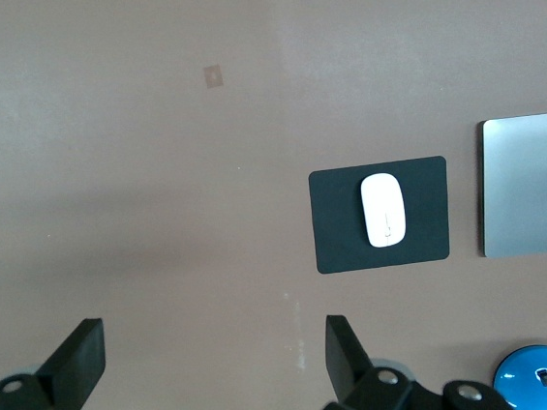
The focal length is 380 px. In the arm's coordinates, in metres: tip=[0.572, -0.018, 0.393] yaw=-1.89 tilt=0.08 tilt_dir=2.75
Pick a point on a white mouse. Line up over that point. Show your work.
White mouse: pixel (382, 196)
Going straight down, the gripper lands at: (234, 179)
Gap right in the picture ≈ 0.215 m
Gap up in the picture ≈ -0.026 m
Picture right, in the arm's axes = (cos(yaw), sin(yaw)) = (cos(-1.89), sin(-1.89)) = (-0.314, -0.949)
Picture up, in the arm's axes = (-sin(yaw), cos(yaw)) = (0.949, -0.314)
Move = gap right × picture right + gap up × picture up = 0.215 × (-0.314, -0.949) + (-0.026) × (0.949, -0.314) = (-0.092, -0.196) m
Goal = tip + move = (0.572, -0.018) + (-0.092, -0.196) = (0.480, -0.214) m
Distance to move = √((-0.092)² + (-0.196)²) = 0.217 m
Already lined up (within 0.02 m)? 0.217 ≥ 0.02, so no
